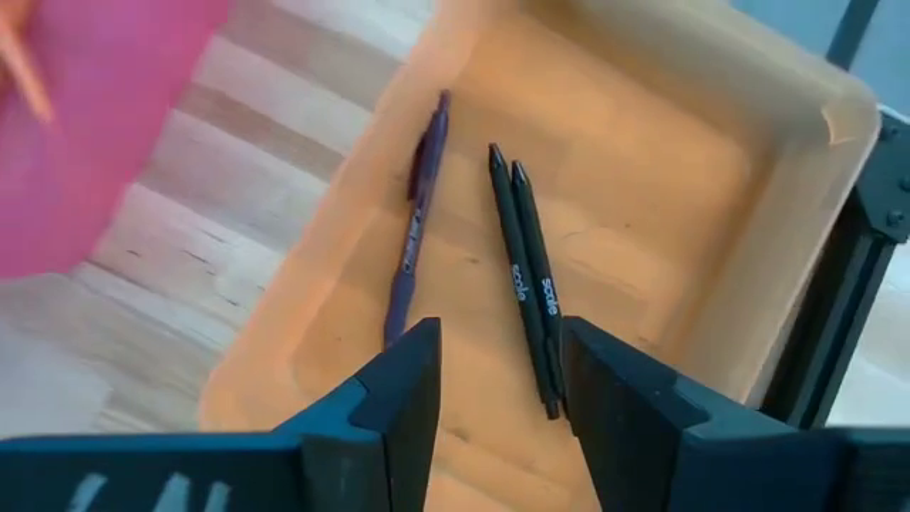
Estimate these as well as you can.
**Question:** The purple pen at <417, 226>: how far in front of the fingers, along the direction the hand points (cm)? A rough figure will do. Number only.
**Answer:** 13

**Question:** Compute the distance between the fingertips and the pink bin at <98, 98>. In cm, please. A rough figure will do. Number only.
**Answer:** 26

**Question:** Is the purple pen at <417, 226> on the gripper's line, within 2 cm?
**Answer:** No

**Question:** Is the gripper lined up with the orange bin at <668, 169> to within 5 cm?
**Answer:** No

**Question:** Still short of the orange bin at <668, 169> after the jaws advance 31 cm straight ahead?
**Answer:** No

